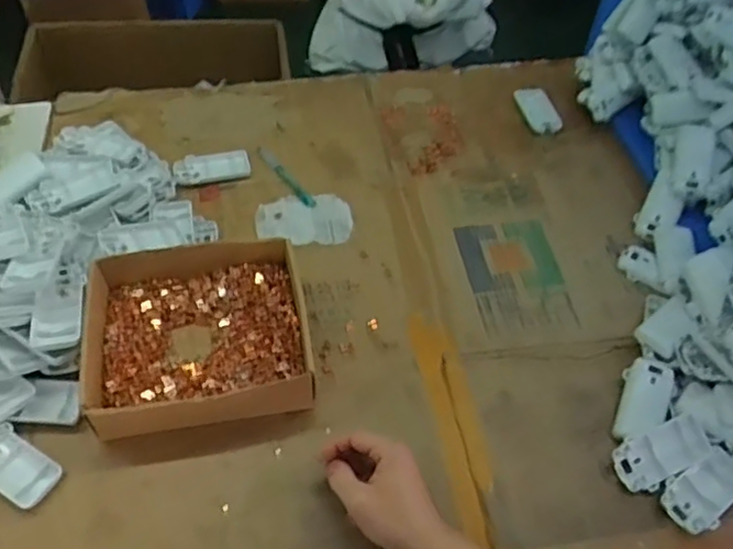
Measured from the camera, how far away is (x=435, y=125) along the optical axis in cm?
93.6

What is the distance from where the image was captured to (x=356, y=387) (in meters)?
0.691

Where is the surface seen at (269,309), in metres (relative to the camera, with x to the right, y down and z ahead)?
(-0.103, 0.037, 0.715)

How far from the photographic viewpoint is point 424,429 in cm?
66.8

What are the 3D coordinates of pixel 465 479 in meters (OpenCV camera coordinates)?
(0.094, 0.196, 0.643)

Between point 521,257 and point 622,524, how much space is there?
318mm

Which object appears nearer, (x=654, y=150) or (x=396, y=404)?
(x=396, y=404)

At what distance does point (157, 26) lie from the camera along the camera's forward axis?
128.6 cm

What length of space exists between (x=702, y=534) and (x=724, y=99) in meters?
0.472

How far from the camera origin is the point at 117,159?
80.9 centimetres

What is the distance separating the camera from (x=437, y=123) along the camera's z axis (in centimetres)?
93.9

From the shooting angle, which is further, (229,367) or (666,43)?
(666,43)

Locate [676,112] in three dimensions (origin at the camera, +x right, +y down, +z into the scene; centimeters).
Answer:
(37.3, -19.5, 81.0)

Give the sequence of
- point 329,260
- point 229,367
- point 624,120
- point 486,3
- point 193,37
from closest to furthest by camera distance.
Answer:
point 229,367 → point 329,260 → point 624,120 → point 486,3 → point 193,37

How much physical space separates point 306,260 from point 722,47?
529 mm

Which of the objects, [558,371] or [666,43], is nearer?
[558,371]

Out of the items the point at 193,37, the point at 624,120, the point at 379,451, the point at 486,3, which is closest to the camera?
the point at 379,451

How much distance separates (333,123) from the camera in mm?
932

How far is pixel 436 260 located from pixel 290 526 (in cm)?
34.0

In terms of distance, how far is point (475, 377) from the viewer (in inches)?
27.96

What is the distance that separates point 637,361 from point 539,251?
0.173 m

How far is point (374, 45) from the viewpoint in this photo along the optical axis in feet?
3.819

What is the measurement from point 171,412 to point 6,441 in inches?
6.31
